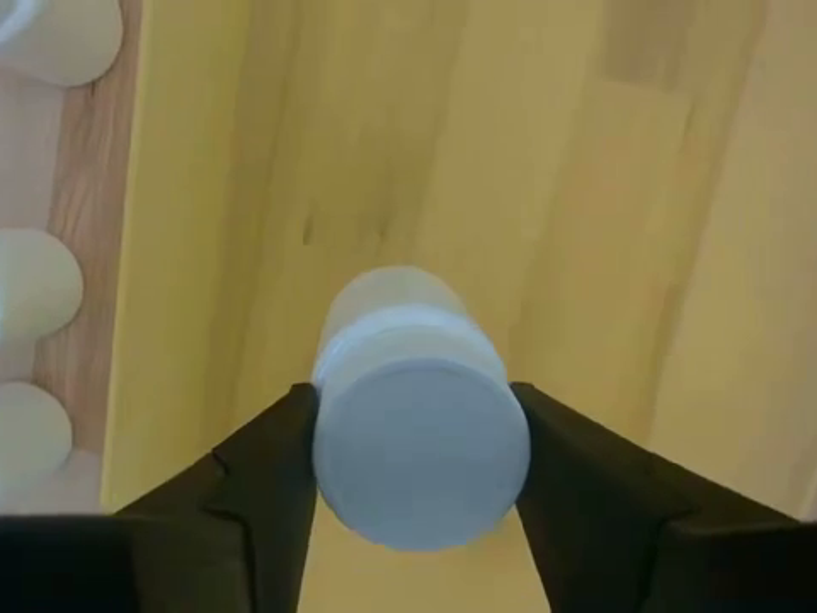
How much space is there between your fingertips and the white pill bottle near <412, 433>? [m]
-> 0.021 m
